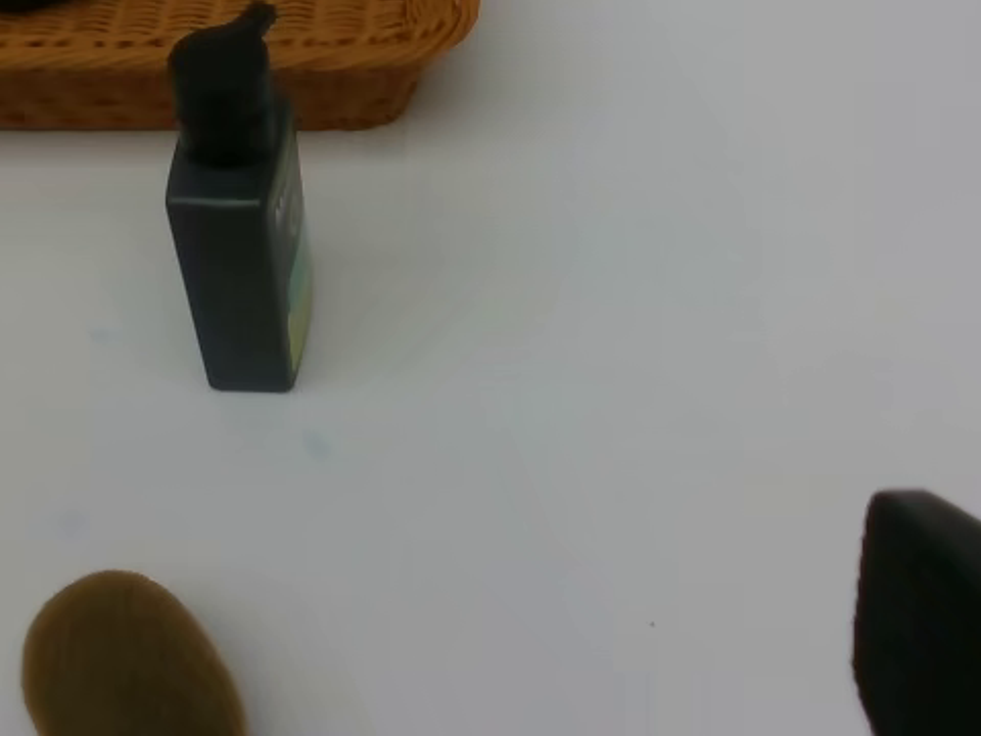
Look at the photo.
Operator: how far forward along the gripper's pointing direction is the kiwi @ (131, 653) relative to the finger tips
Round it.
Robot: Around 7 inches to go.
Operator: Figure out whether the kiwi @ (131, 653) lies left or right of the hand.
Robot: Confirmed: left.
